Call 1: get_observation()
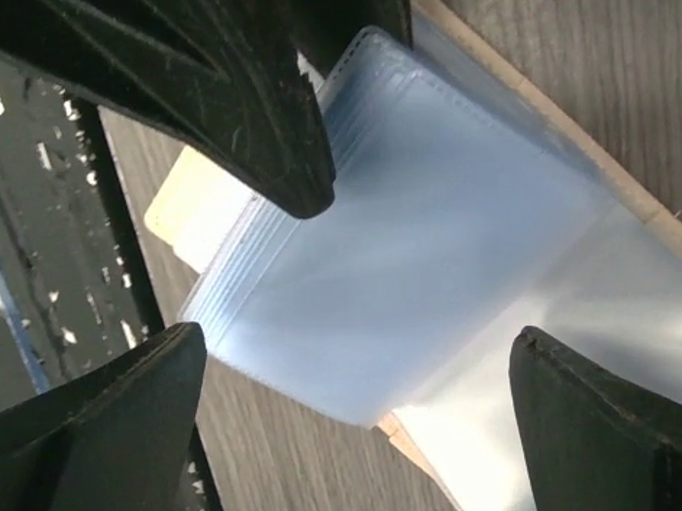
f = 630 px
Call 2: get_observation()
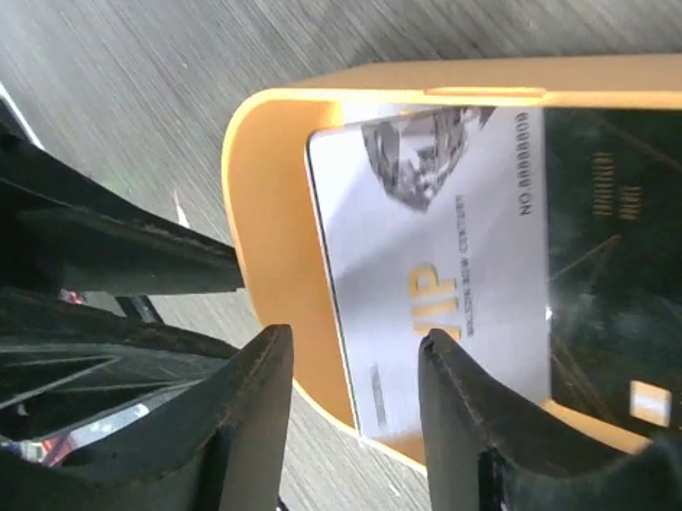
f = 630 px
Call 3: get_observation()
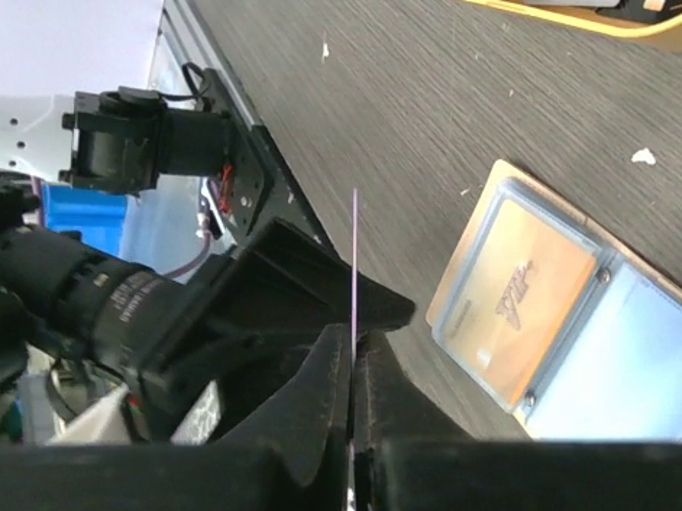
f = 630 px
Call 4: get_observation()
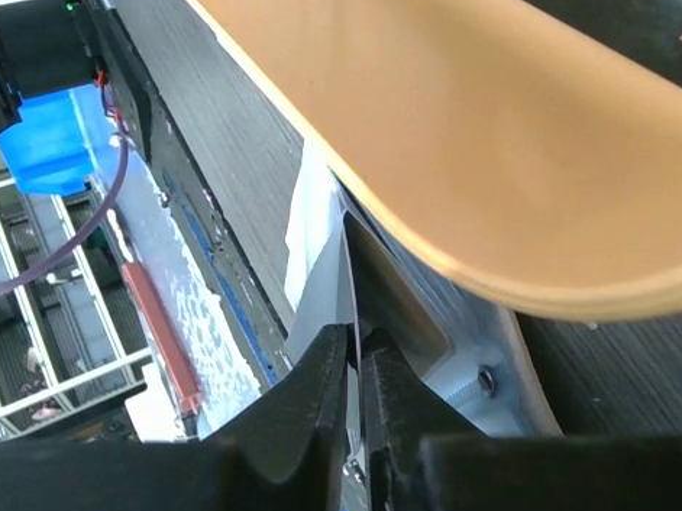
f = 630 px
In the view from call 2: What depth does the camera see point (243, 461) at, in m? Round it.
0.09
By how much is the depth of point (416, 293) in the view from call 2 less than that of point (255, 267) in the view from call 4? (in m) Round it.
0.15
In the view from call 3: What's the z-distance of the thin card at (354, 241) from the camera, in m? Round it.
0.42
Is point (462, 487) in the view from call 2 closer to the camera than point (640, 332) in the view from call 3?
Yep.
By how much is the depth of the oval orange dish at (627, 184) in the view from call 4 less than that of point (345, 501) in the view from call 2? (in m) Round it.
0.24
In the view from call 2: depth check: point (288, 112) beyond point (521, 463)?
Yep.
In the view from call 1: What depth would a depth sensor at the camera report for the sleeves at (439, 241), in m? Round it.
0.14
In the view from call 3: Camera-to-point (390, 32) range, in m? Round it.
0.40
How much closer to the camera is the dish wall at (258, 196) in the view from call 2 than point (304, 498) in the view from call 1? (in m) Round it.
0.04
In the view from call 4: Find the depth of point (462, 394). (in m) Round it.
0.16
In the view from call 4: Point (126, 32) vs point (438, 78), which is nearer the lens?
point (438, 78)
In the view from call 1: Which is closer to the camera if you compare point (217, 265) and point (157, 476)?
point (157, 476)
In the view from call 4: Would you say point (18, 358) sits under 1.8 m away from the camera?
Nope.
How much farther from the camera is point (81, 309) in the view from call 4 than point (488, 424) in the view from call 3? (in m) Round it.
3.61
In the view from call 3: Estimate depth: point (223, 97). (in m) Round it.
0.62
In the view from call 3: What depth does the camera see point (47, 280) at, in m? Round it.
0.30
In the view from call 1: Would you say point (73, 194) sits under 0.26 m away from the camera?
Yep.
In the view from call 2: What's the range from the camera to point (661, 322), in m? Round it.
0.14
